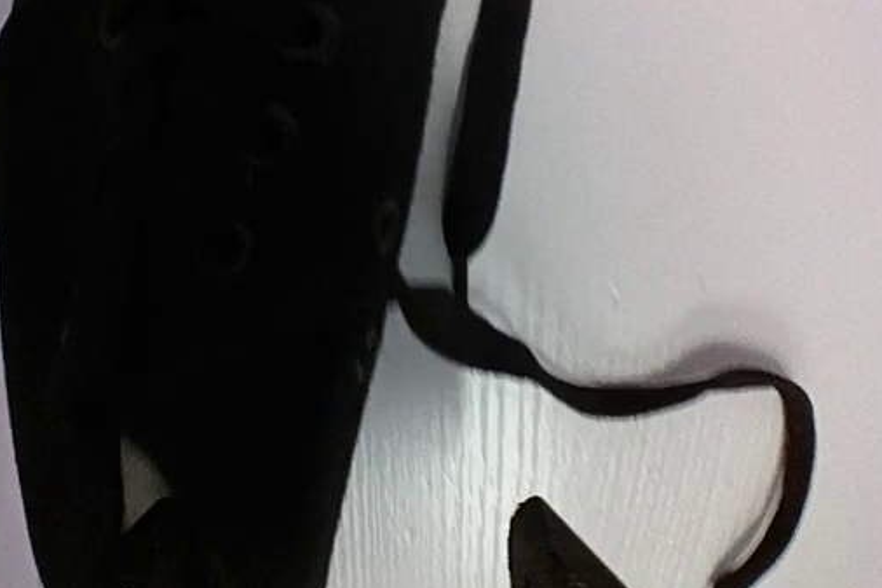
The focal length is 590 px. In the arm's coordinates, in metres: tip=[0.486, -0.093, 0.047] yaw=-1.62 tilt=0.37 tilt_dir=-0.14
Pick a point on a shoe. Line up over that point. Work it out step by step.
Shoe: at (206, 95)
Spot straight below the gripper: (354, 451)
Offset right in the picture ~ -0.027 m
Offset up in the picture ~ 0.075 m
Picture right, in the arm's axes = (cos(yaw), sin(yaw)) = (cos(-1.62), sin(-1.62)) = (-0.049, -0.999)
Picture up, in the arm's axes = (-sin(yaw), cos(yaw)) = (0.999, -0.049)
Move = offset right * picture right + offset up * picture up = -0.027 * (-0.049, -0.999) + 0.075 * (0.999, -0.049) = (0.076, 0.023) m
New position = tip + move = (0.486, -0.093) + (0.076, 0.023) = (0.562, -0.070) m
Distance to move = sqrt(0.076**2 + 0.023**2) = 0.079 m
Lined up already (within 0.02 m)? 0.079 >= 0.02, so no
